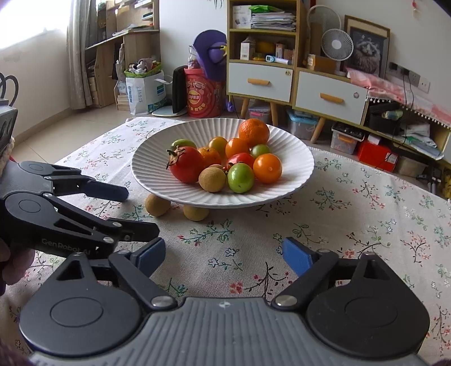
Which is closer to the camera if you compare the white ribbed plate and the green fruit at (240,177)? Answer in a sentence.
When the white ribbed plate and the green fruit at (240,177) are compared by distance to the camera, the closer is the green fruit.
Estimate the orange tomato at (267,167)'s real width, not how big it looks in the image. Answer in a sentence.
Edge to edge, the orange tomato at (267,167) spans 28 millimeters.
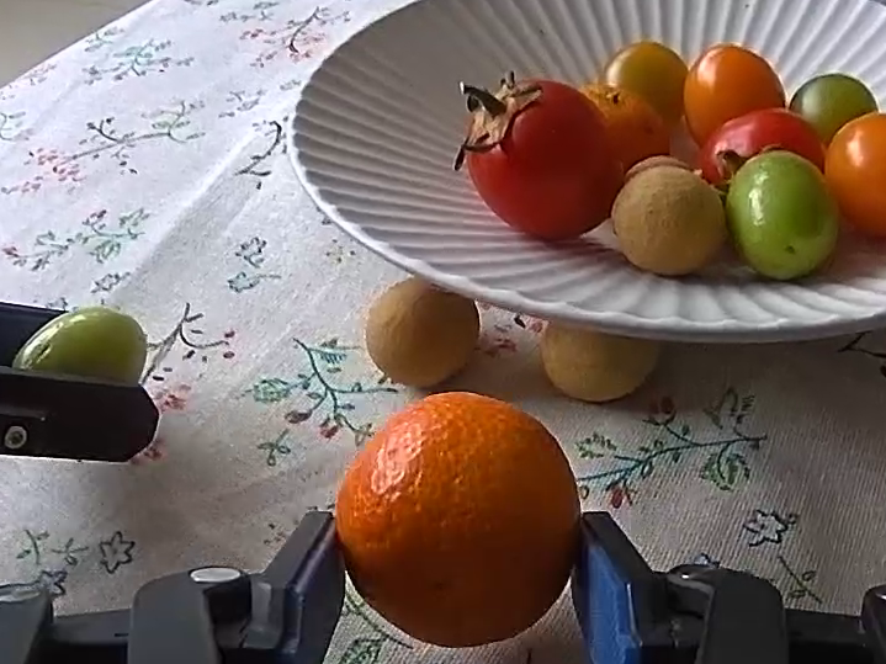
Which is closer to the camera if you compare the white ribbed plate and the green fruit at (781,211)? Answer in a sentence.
When the white ribbed plate and the green fruit at (781,211) are compared by distance to the camera, the closer is the green fruit.
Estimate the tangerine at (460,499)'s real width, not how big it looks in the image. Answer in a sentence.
Edge to edge, the tangerine at (460,499) spans 35 millimeters.
